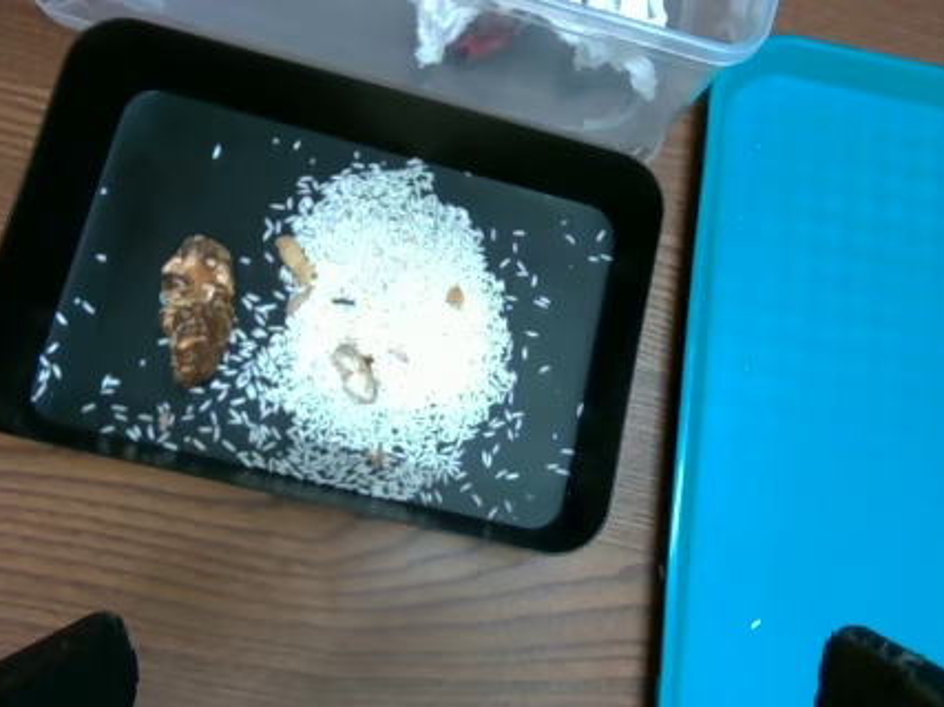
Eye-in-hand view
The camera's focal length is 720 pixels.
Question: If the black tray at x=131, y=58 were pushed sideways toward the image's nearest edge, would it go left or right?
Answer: Left

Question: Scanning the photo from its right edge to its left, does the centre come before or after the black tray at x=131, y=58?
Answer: Before

